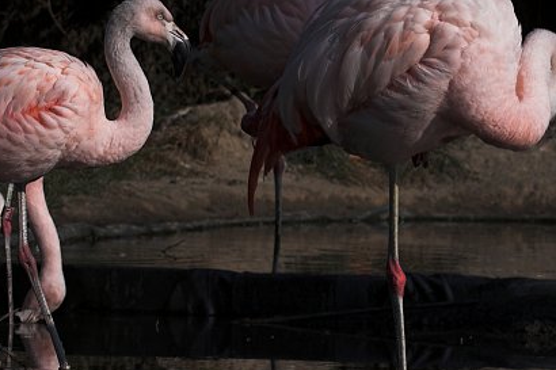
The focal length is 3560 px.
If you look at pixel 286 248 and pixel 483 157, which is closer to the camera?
pixel 286 248

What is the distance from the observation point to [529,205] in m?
20.9

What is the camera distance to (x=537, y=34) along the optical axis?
1145cm

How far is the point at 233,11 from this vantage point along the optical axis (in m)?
17.1

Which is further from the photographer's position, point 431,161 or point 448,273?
point 431,161

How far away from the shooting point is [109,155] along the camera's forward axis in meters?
12.8

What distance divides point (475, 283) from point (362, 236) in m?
4.82

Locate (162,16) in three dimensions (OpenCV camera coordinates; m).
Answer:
(-0.43, -0.62, 13.14)

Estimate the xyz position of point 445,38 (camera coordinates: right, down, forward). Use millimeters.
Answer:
(494, -432, 10500)

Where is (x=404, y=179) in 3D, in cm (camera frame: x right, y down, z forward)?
(77, -3, 2157)

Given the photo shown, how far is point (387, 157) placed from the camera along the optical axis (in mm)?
11316

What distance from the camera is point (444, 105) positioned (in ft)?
35.5

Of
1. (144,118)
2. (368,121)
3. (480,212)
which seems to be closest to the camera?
(368,121)

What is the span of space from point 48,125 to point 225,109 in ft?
35.9

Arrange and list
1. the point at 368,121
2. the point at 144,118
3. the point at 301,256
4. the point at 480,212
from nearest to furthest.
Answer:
the point at 368,121 → the point at 144,118 → the point at 301,256 → the point at 480,212

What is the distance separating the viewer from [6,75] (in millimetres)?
12333

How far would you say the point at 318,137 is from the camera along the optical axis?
38.4ft

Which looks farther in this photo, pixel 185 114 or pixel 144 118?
pixel 185 114

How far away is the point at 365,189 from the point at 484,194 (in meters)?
0.71

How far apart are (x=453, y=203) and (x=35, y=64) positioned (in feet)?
28.7

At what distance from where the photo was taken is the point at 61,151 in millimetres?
12535

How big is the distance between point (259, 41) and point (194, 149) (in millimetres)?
5235

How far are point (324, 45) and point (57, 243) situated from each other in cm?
314
